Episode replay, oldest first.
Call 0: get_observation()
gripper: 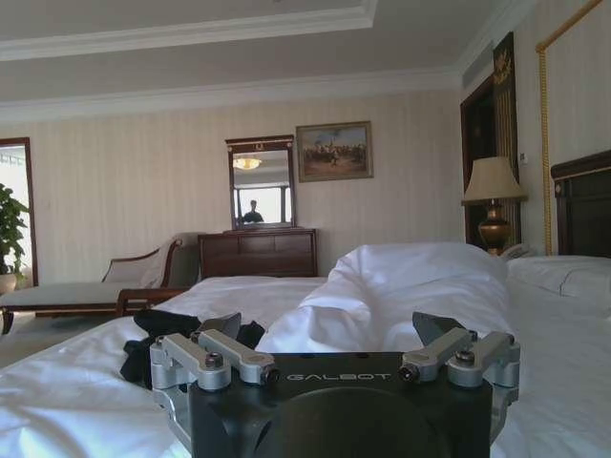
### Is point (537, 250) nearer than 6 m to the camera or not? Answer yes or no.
Yes

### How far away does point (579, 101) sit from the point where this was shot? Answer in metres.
2.04 m

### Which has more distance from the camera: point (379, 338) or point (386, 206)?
Point (386, 206)

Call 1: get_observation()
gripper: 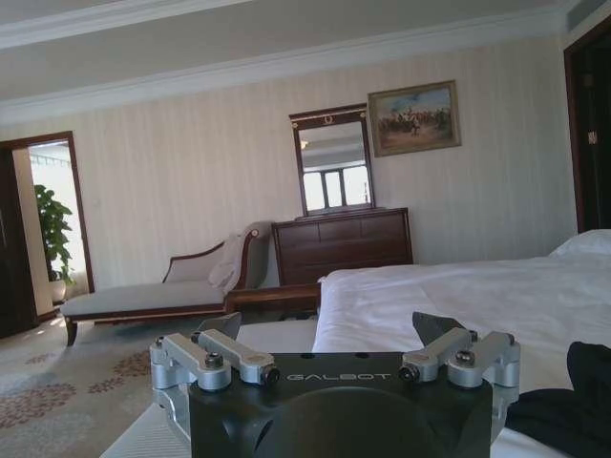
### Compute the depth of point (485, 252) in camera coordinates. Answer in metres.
3.52 m

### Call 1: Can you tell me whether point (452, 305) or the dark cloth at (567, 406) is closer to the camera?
The dark cloth at (567, 406)

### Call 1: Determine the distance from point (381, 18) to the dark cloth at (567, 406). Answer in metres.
3.42 m

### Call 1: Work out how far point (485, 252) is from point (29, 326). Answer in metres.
4.80 m

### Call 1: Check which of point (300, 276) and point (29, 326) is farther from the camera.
Point (29, 326)

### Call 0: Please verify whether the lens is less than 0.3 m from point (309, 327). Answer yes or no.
No

